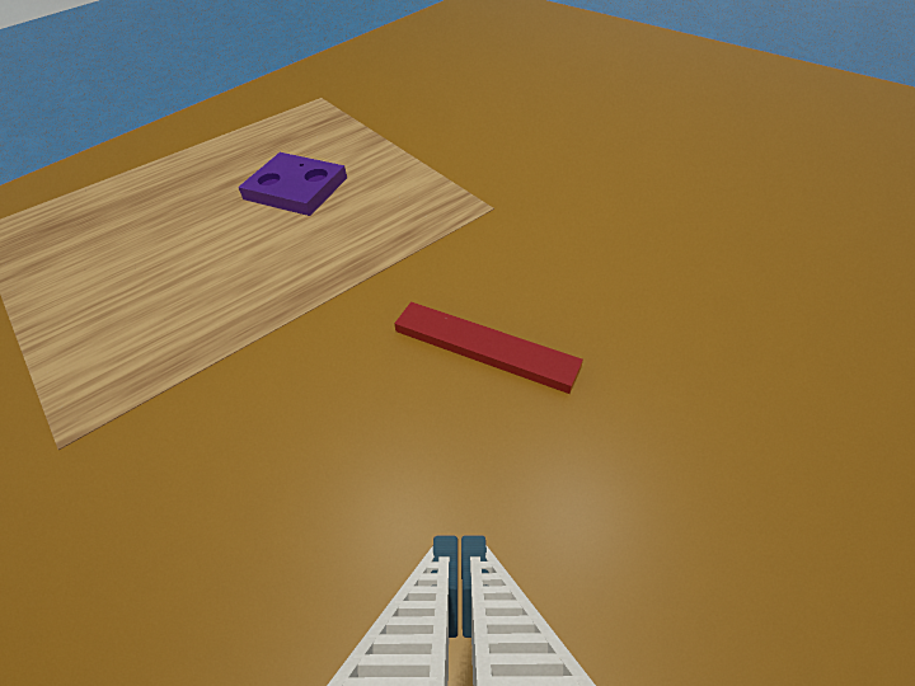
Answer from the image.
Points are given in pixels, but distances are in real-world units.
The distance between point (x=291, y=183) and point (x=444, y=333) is 244 mm.
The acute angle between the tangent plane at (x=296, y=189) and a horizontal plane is 0 degrees.
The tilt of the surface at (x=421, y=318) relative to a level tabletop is 0 degrees.
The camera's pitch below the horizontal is 49 degrees.
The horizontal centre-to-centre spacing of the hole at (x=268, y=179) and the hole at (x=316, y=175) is 46 mm.
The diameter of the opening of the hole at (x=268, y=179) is 22 mm.
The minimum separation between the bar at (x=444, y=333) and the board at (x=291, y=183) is 163 mm.
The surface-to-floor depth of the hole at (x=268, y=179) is 7 mm.
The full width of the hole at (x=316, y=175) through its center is 23 mm.
